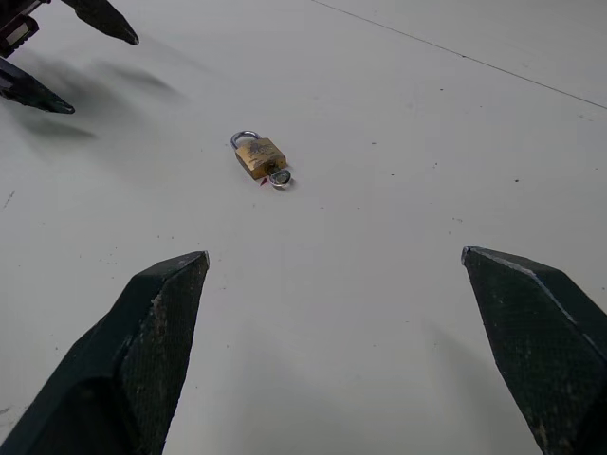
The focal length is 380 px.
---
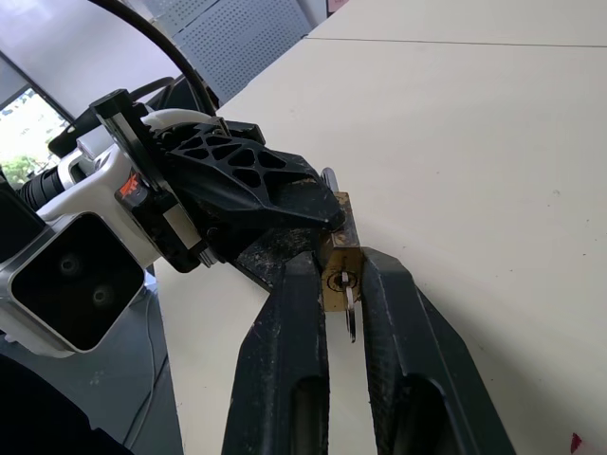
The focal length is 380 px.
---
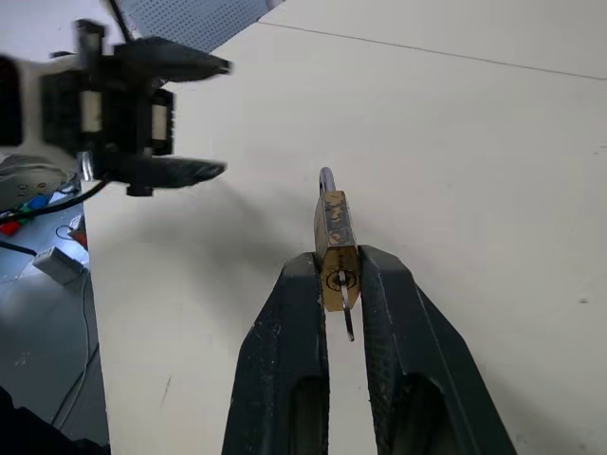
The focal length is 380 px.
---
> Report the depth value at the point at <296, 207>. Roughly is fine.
0.27 meters
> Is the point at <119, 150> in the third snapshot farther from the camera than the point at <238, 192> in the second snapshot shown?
yes
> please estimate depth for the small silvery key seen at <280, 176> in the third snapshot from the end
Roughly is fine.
0.22 meters
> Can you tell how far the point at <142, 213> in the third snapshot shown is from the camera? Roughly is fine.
0.35 meters
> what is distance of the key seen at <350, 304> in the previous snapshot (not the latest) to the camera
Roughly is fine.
0.10 meters
